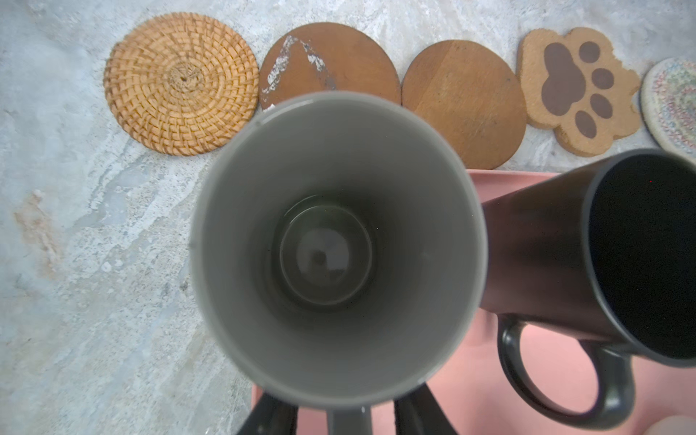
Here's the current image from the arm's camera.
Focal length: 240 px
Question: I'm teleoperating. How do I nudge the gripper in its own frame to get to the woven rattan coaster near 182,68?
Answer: It's 11.6 centimetres to the left, 10.3 centimetres up and 15.0 centimetres forward.

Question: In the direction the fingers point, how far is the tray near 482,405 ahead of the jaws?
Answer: Estimated 3.9 centimetres.

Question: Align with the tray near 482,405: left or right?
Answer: Going by the photo, right.

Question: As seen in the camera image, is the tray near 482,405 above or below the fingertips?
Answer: In the camera image, the tray near 482,405 is below the fingertips.

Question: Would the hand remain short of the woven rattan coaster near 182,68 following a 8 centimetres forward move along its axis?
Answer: yes

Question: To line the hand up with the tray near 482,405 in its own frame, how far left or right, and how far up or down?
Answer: Aligning the claw with the tray near 482,405 in gripper coordinates takes 10.1 centimetres to the right and 9.9 centimetres down.

